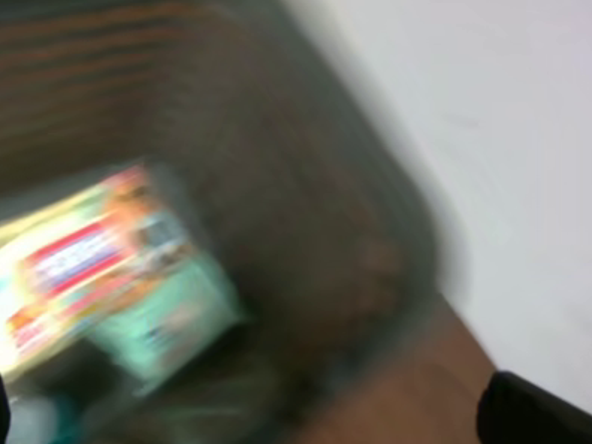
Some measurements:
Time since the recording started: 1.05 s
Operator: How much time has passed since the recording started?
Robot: 1.05 s have passed since the recording started.
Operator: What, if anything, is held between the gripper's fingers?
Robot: Nothing visible
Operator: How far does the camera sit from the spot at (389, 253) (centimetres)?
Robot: 36.3 centimetres.
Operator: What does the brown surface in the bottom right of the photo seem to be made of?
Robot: It looks like it could be wood, though the blur makes it hard to be sure.
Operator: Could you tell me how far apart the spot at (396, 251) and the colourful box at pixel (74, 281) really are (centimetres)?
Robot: 27.7 centimetres.
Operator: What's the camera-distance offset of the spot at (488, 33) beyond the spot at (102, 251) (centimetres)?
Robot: 10.8 centimetres.
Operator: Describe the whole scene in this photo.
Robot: A blurry view looks down into a dark brown container holding a brightly coloured package, a pale green item and a few less distinct things. A plain white surface fills the upper right, with a reddish-brown surface below it. Black gripper tips show at the bottom left and bottom right edges.
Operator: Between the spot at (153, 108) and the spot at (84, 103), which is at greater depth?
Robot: The spot at (153, 108).
